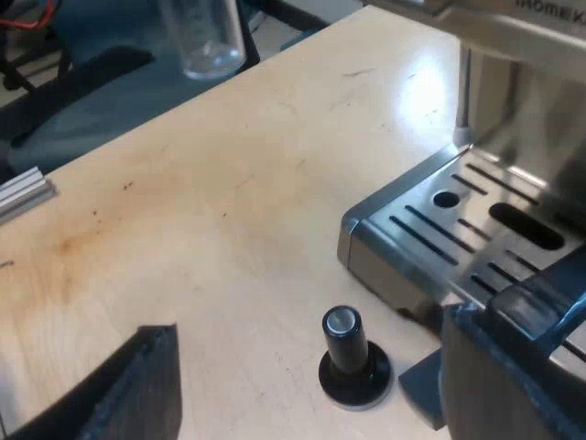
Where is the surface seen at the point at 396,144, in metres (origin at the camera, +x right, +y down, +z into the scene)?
(0.095, -0.086, 0.561)

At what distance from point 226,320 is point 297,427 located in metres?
0.111

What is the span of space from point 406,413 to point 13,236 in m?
0.439

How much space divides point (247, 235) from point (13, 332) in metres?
0.218

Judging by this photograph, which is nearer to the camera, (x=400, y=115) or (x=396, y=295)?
(x=396, y=295)

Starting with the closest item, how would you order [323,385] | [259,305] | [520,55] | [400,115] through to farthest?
[520,55] → [323,385] → [259,305] → [400,115]

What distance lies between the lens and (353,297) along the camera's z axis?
1.439ft

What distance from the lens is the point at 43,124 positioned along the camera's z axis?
120.2 cm

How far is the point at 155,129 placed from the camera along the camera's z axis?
672mm

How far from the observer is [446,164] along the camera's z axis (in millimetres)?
446

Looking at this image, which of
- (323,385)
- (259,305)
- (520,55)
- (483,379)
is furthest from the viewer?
(259,305)

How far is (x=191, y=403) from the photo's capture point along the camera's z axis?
403 mm

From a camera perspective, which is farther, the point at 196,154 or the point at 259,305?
the point at 196,154

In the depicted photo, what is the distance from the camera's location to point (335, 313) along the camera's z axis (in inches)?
13.66

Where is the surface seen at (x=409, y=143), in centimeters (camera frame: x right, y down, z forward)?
(10.8, -8.6, 55.8)

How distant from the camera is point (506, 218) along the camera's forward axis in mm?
392

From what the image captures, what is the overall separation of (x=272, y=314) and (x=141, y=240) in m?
0.171

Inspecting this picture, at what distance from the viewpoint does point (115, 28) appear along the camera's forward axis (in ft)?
4.481

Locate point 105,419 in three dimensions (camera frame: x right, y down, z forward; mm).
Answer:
(-27, 26, 79)

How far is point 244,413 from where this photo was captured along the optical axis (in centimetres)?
38.9

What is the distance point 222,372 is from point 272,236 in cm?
13.9

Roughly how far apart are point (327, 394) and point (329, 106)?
14.10 inches

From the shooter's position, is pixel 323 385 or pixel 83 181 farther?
pixel 83 181
